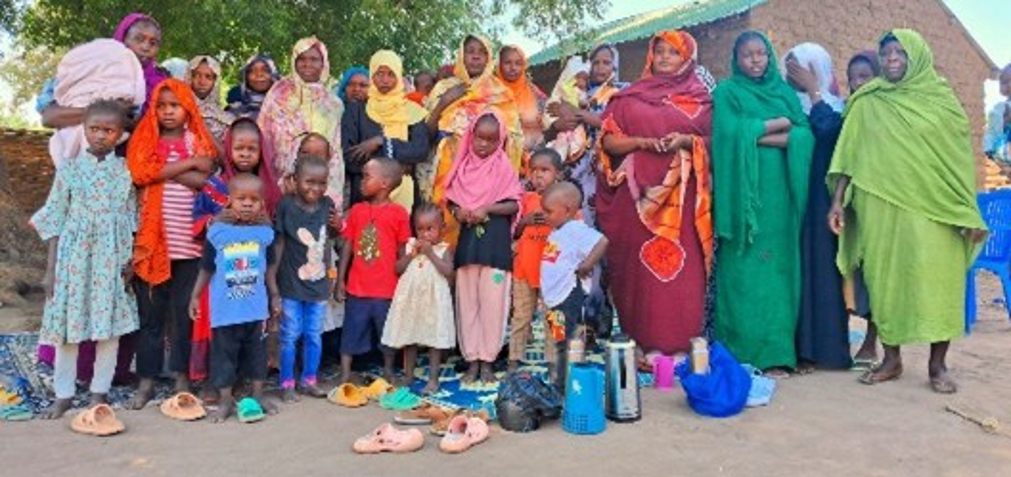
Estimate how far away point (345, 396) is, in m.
4.24
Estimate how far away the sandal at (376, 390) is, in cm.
432.0
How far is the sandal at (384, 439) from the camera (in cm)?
343.2
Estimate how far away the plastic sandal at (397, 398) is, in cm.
416.4
